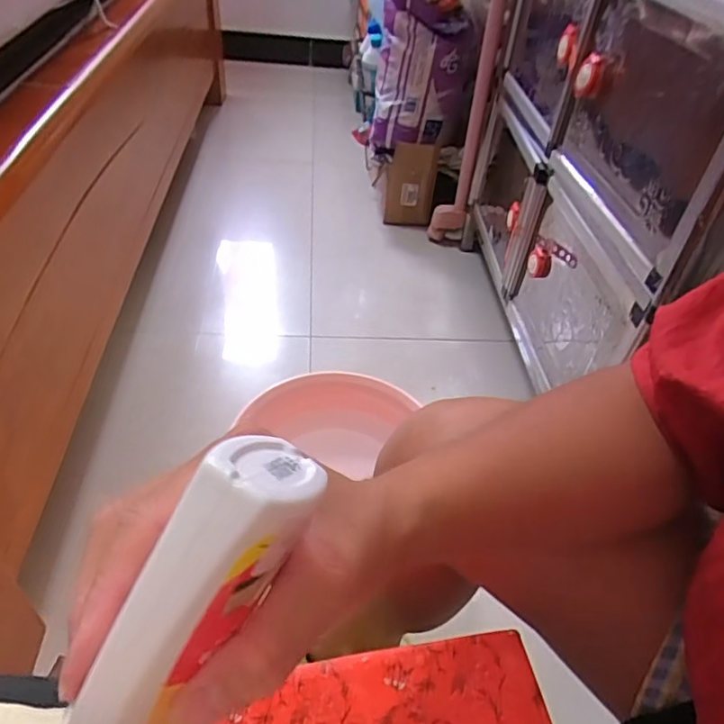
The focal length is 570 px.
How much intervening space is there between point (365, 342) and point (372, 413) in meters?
0.277

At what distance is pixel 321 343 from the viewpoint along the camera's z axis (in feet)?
3.856

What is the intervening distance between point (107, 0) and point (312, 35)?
1331mm

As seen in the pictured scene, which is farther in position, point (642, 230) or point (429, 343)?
point (429, 343)

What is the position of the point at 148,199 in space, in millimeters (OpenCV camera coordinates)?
(-528, -401, 1402)

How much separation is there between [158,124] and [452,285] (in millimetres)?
786

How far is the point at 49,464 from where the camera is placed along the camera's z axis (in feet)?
2.469

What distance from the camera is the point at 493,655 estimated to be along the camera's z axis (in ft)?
1.029

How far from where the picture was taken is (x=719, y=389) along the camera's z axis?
0.270m

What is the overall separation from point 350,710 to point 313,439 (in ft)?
2.144

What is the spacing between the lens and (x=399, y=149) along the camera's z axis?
1410 millimetres

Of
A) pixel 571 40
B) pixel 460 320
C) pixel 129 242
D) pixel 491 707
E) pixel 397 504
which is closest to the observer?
pixel 397 504

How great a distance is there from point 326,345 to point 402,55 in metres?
0.710

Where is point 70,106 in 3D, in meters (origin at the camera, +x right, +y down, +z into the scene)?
(-0.463, -0.405, 0.902)

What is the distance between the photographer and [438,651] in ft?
1.025

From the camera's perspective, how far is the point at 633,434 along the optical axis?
0.288 meters

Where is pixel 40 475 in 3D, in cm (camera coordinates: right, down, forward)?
(-40.9, 14.5, 72.2)

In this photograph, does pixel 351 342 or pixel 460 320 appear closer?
pixel 351 342

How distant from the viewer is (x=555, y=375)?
897 millimetres

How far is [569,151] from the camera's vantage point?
0.806 metres

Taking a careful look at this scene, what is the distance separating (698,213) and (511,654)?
457mm

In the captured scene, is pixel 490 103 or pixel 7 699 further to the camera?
pixel 490 103

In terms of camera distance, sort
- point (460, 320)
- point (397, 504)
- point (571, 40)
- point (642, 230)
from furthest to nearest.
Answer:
point (460, 320), point (571, 40), point (642, 230), point (397, 504)
